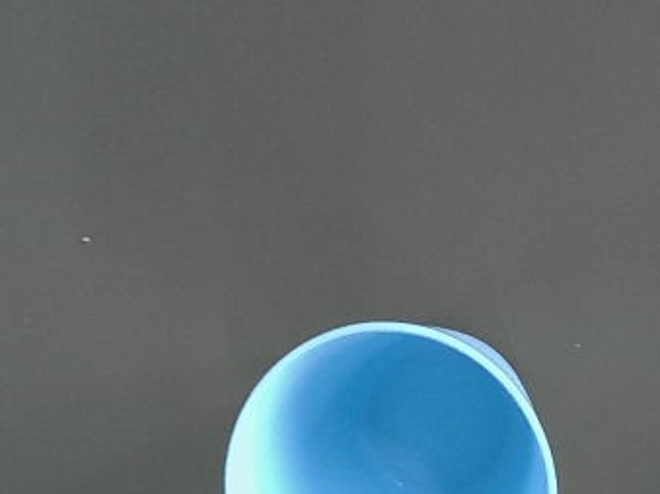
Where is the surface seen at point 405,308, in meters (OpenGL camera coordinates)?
(0.024, -0.019, -0.282)

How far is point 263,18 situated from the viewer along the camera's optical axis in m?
0.293

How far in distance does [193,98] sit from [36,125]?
0.186 feet

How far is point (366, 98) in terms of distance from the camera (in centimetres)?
28.5

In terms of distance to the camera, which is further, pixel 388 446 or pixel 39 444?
pixel 39 444

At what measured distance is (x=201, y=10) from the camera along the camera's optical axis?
0.299 meters

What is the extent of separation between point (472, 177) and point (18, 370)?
16.9cm

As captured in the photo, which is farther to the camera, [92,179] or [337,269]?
[92,179]

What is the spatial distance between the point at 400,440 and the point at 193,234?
9.5 cm

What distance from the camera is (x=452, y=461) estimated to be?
275mm

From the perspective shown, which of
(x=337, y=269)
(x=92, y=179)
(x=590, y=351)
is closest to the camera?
(x=590, y=351)

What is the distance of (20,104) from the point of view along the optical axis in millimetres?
317

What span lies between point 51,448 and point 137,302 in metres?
0.060

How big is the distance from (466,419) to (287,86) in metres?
0.119

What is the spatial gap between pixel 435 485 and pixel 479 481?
1.5 cm

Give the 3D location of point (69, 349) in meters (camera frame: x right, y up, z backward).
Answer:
(-0.088, -0.035, -0.314)

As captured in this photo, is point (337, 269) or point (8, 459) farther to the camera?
point (8, 459)

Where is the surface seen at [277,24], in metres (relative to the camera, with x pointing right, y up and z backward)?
(-0.016, 0.070, -0.292)

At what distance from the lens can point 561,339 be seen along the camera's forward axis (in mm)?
269

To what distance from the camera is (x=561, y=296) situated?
0.883ft

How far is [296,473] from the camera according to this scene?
244 millimetres

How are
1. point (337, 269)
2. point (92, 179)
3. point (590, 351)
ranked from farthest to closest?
point (92, 179), point (337, 269), point (590, 351)

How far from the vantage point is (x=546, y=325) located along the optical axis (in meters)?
0.270
